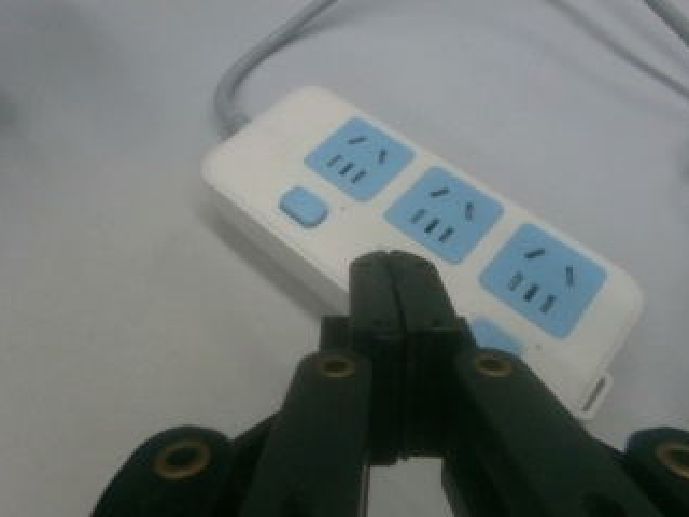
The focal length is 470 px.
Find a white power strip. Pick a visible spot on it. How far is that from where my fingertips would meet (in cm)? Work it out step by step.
Where the fingertips would meet: pixel (382, 285), depth ~ 11.2 cm
White power strip: pixel (416, 231), depth ~ 17.3 cm
Ahead = object depth - fingertip depth = 17.3 - 11.2 = 6.1 cm
Right of the fingertips ~ 1.7 cm
Down from the fingertips ~ -1.6 cm
Distance = sqrt(ahead**2 + right**2 + down**2) = sqrt(6.1**2 + 1.7**2 + (-1.6)**2) = 6.5 cm
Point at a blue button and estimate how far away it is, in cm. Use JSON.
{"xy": [304, 205], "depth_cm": 17.8}
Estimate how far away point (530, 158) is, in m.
0.228
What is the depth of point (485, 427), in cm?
6.0
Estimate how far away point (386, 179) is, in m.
0.185
